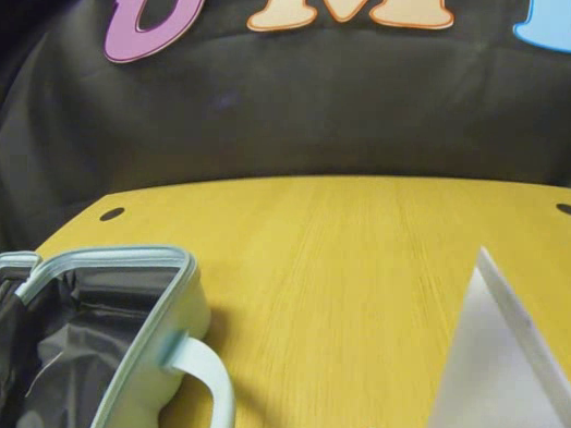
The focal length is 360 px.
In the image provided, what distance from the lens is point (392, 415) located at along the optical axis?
0.580 ft

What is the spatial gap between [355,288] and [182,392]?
19.1 centimetres

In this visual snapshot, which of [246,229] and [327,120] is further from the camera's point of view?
[327,120]

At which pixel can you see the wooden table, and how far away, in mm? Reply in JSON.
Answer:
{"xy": [359, 264], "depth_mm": 358}

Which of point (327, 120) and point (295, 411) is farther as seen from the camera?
point (327, 120)

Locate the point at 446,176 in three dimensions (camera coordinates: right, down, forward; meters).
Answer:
(0.299, -0.090, 0.620)

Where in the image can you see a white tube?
(501, 394)

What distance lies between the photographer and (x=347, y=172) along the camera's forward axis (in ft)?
2.146

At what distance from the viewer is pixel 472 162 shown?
59.3cm

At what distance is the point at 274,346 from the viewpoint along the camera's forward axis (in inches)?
10.26

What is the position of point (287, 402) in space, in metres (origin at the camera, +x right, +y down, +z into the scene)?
(-0.009, 0.138, 0.205)

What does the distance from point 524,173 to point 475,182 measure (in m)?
0.121

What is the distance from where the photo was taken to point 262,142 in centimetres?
66.1

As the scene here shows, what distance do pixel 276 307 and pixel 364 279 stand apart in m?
0.093

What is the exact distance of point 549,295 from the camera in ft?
0.836

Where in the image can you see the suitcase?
(130, 383)

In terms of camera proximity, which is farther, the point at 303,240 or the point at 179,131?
the point at 179,131

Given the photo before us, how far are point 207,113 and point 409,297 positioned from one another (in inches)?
21.68

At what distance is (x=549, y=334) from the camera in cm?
20.8

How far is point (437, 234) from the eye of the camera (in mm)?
399
